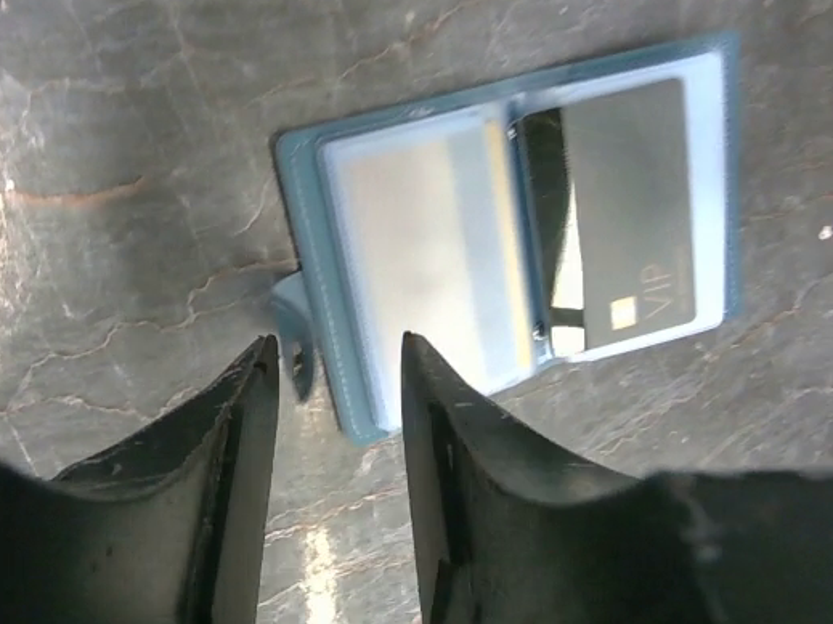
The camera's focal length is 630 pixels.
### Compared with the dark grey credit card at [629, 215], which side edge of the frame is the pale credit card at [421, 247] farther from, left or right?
right

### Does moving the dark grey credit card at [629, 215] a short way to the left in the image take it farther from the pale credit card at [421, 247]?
no

